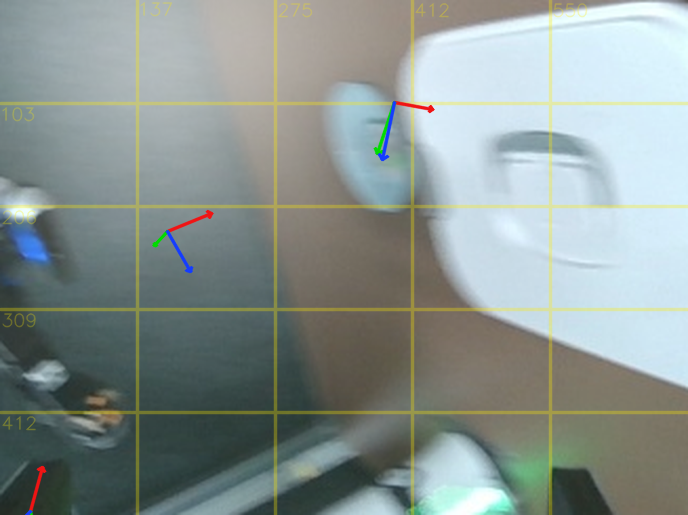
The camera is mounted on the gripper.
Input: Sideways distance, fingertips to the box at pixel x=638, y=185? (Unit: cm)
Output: 17.1 centimeters right
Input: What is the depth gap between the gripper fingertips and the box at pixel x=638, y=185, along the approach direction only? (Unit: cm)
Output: Around 31.8 centimeters
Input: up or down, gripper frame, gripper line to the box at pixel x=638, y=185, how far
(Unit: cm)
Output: 2.5 centimeters up
